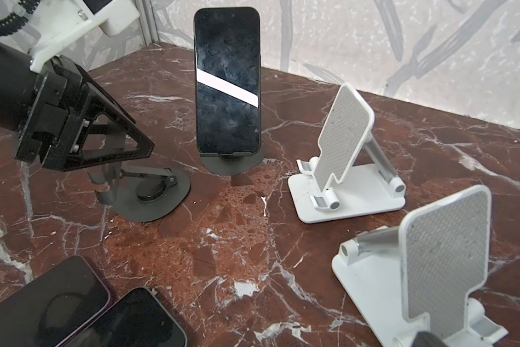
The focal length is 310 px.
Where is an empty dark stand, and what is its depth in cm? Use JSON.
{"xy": [150, 192], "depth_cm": 35.0}
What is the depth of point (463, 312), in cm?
19.8
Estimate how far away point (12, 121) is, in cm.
23.1
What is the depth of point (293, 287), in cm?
26.1
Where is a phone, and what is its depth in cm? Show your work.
Pixel: (228, 80)
Endpoints: (195, 83), (260, 82)
Apparent size = √((260 - 195)² + (83 - 82)²) = 65 px
Actual size ≈ 7.1 cm
Distance = focal length × actual size / apparent size = 310 × 7.1 / 65 = 33.9 cm
